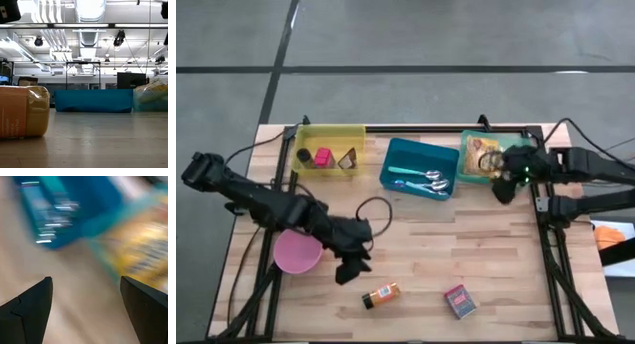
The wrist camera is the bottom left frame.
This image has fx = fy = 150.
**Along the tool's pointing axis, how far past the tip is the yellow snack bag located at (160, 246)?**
That'd be 10.8 cm.

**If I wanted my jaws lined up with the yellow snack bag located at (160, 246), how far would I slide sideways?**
My estimate is 10.7 cm right.

